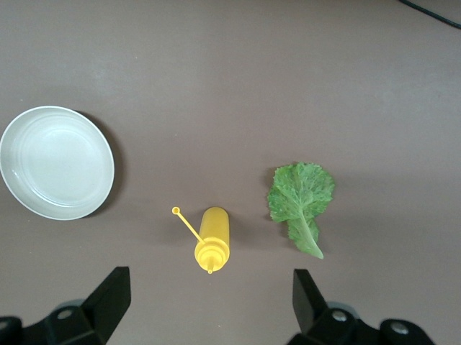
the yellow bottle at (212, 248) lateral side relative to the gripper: left
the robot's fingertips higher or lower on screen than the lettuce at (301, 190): lower
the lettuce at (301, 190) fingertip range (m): 0.346
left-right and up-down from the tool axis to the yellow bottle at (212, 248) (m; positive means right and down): -0.014, 0.063
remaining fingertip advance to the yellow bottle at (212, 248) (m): 0.199
